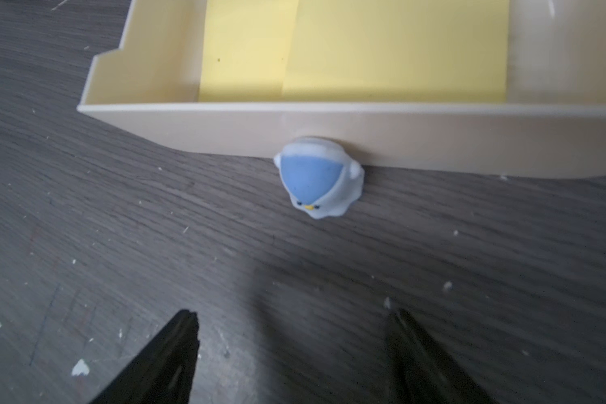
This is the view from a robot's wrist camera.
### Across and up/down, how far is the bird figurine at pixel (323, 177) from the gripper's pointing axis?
0.3 in right and 1.9 in up

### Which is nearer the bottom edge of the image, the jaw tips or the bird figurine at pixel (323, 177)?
the jaw tips

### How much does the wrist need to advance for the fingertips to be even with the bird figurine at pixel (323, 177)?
~0.4 in

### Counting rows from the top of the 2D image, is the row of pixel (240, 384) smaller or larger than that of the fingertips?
larger

